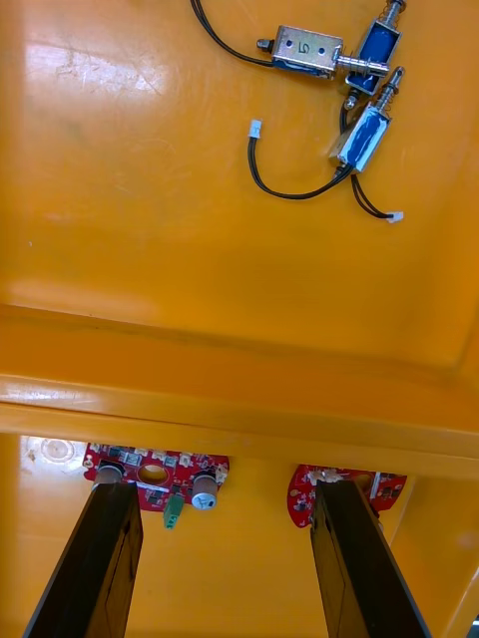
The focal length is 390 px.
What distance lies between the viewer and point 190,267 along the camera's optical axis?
8.78 inches

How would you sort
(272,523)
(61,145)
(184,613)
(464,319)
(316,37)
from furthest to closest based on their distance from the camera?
(184,613)
(272,523)
(464,319)
(61,145)
(316,37)

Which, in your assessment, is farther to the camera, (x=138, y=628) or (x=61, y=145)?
(x=138, y=628)

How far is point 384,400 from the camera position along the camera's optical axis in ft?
0.669

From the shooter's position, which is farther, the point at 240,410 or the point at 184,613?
the point at 184,613

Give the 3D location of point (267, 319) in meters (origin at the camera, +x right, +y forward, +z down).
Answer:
(0.023, 0.236, 0.006)

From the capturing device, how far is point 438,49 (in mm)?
194

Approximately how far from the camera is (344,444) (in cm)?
19.0

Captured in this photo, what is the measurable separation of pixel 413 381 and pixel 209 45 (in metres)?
0.212

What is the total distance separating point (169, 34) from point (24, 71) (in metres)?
0.072

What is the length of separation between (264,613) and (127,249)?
313 mm

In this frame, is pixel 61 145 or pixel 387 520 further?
pixel 387 520

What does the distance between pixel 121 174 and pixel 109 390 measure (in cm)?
11.1

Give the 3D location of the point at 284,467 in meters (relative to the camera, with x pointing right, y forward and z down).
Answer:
(0.038, 0.270, 0.109)

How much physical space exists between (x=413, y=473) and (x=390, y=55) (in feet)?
0.669

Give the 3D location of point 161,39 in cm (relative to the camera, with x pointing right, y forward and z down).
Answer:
(-3.3, 18.6, -13.0)

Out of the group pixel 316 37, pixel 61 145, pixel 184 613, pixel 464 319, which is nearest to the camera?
pixel 316 37

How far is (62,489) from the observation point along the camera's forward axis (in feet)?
0.878

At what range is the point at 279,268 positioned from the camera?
0.226 meters

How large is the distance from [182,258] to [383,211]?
11.6 cm

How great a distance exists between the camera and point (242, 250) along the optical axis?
0.727 feet

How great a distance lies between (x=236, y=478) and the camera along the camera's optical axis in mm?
271

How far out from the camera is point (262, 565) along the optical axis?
0.301 meters
